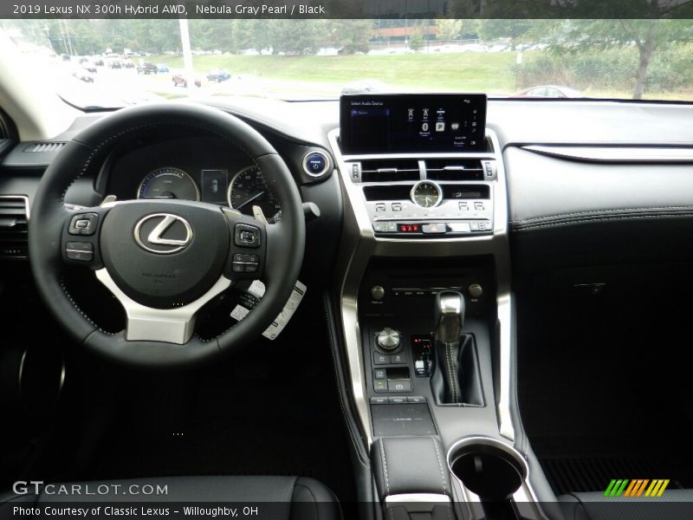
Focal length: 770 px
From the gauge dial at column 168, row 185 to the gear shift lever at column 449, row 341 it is 0.51 m.
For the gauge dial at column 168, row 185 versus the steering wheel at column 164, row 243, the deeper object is the gauge dial.
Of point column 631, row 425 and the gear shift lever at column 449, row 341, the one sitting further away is point column 631, row 425.
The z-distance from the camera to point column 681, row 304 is 1.46 m.
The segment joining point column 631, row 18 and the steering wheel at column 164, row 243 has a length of 0.88 m.
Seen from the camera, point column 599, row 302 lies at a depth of 1.44 m.
